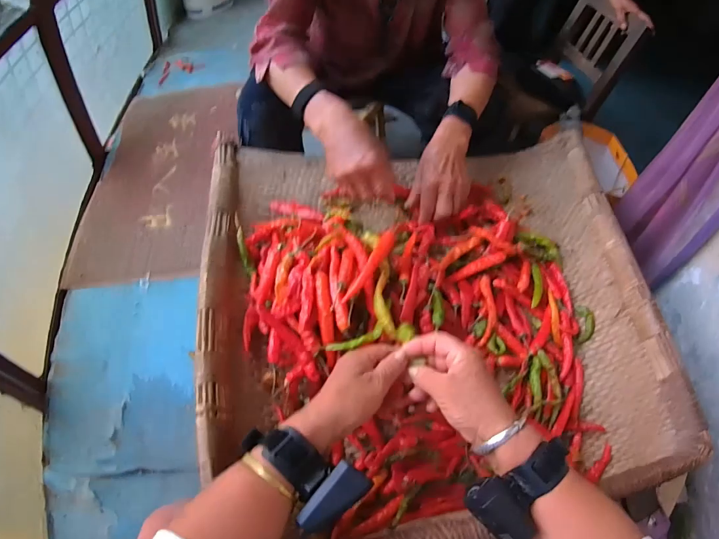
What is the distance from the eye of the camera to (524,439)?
28.8 cm

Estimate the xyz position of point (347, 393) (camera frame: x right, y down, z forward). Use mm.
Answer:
(-12, 103, 329)

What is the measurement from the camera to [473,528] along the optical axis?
0.994 ft

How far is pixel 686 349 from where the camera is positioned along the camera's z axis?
592 millimetres

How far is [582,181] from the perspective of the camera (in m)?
0.598

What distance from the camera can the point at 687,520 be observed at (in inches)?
20.02

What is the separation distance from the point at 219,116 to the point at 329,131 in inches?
36.50

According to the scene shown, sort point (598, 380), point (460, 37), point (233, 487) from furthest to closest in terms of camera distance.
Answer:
1. point (460, 37)
2. point (598, 380)
3. point (233, 487)

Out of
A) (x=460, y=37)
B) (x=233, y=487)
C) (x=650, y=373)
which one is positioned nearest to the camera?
(x=233, y=487)

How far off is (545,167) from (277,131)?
1.563ft

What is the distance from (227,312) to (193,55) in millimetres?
1551

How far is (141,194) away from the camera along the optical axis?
1.054 meters

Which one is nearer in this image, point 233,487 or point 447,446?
point 233,487

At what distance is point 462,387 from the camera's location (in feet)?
1.066

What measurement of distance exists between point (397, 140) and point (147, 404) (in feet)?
3.160

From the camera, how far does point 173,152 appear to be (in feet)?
3.771

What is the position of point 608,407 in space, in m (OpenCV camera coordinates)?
(0.332, 0.185, 0.446)

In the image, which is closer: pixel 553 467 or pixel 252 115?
pixel 553 467

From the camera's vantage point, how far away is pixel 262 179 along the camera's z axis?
633mm

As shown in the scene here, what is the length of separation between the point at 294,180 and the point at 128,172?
0.785 meters

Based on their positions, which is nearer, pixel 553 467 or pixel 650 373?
pixel 553 467

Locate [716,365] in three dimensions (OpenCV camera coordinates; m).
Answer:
(0.651, 0.171, 0.511)

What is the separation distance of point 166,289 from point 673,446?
104.1 cm
